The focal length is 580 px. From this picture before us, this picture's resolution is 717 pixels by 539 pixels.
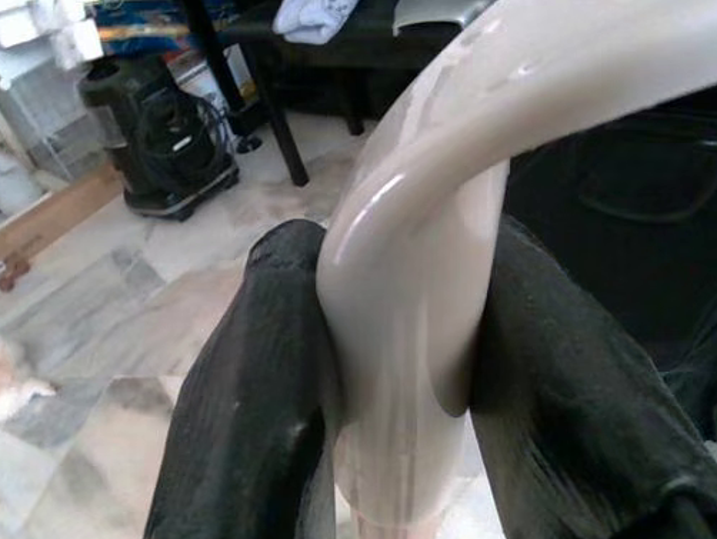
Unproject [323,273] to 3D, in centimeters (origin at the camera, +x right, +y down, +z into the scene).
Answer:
(-0.4, 0.0, 6.5)

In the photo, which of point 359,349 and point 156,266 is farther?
point 156,266

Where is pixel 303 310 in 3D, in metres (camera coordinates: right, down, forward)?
(-0.006, 0.005, 0.066)

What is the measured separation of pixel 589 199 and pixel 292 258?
2.886 ft

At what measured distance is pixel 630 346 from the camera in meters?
0.06

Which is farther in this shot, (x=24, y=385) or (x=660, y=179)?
(x=24, y=385)

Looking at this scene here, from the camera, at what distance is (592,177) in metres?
0.91

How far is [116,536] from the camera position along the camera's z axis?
87.1cm

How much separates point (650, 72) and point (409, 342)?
4.0 cm

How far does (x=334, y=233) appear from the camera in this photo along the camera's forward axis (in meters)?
0.06

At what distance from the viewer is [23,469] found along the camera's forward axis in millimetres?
1004

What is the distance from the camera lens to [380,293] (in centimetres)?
6.4

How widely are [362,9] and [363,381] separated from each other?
103.3cm

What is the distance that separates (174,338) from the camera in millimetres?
1153

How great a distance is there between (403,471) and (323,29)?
40.44 inches

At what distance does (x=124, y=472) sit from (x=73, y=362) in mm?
338

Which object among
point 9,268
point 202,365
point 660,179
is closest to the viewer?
point 202,365

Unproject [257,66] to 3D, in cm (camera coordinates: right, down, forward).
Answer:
(-22.5, -45.1, 125.3)

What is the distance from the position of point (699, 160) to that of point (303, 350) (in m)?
0.98

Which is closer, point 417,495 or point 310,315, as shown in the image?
point 310,315

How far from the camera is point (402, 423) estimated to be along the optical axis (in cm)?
8.4

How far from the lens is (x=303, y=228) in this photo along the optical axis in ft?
0.28

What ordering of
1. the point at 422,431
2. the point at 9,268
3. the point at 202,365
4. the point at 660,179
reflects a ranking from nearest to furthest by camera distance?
1. the point at 202,365
2. the point at 422,431
3. the point at 660,179
4. the point at 9,268
